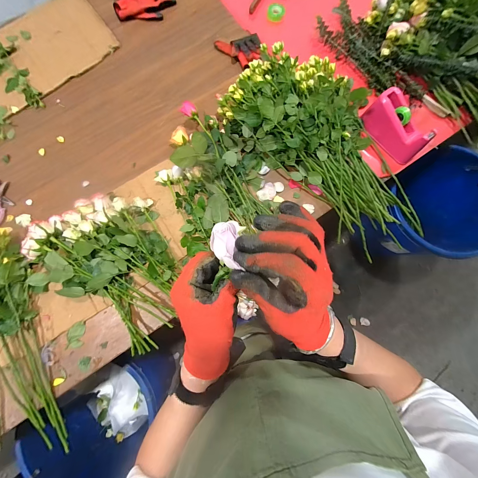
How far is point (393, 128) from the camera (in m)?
0.635
